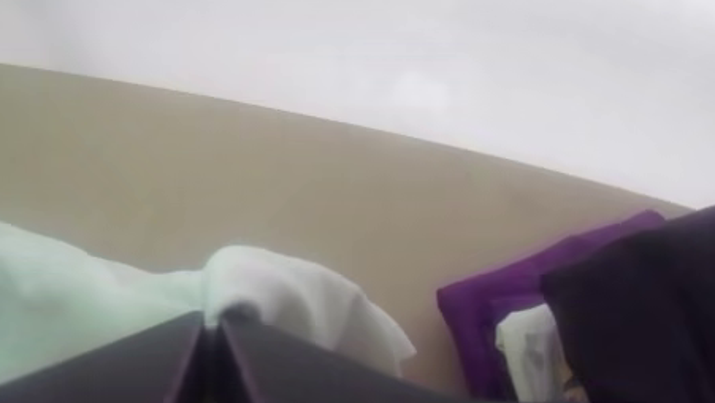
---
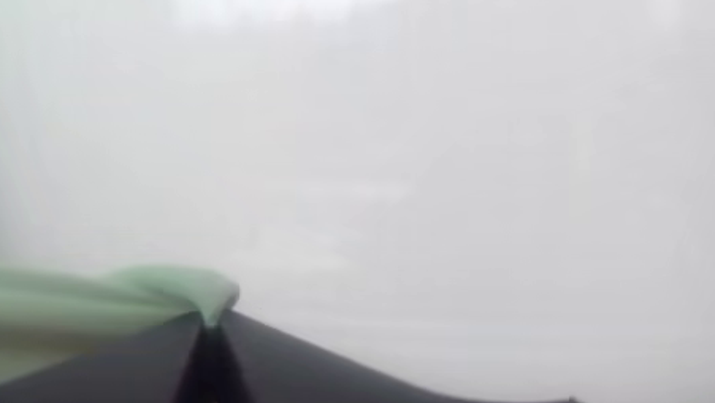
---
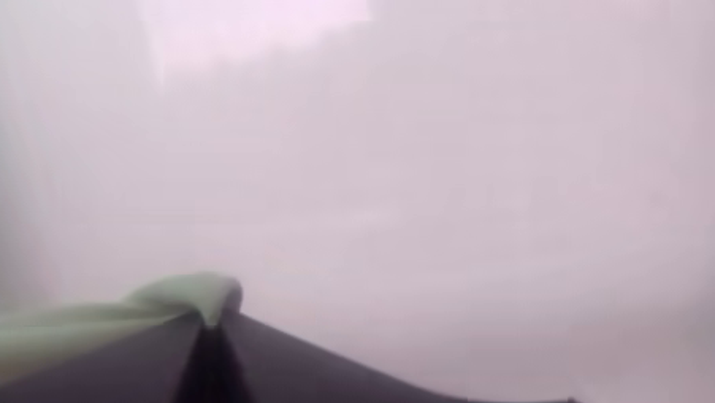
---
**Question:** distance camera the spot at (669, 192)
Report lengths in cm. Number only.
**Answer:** 71.0

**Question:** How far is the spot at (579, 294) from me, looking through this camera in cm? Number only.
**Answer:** 76.7

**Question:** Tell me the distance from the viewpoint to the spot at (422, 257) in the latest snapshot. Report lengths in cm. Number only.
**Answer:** 77.1

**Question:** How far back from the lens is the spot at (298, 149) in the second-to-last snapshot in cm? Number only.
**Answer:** 58.0

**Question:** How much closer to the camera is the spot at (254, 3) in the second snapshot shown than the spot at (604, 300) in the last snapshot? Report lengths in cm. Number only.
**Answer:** 23.6

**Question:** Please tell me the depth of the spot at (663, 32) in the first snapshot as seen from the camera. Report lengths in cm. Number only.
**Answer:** 45.4

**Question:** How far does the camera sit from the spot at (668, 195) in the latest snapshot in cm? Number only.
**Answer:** 71.2

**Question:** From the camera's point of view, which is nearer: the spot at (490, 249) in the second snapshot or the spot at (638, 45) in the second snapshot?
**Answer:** spot at (638, 45) in the second snapshot

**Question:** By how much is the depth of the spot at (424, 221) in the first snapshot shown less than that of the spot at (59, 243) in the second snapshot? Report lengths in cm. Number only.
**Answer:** 19.3

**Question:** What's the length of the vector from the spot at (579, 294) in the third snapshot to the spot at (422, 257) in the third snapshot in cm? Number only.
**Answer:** 25.4

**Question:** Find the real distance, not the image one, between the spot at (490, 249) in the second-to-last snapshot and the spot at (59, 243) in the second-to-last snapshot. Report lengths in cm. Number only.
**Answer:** 55.2

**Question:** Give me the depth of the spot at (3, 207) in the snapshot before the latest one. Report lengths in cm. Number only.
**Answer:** 65.1

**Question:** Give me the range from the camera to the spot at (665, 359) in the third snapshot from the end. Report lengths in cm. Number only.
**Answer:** 25.0

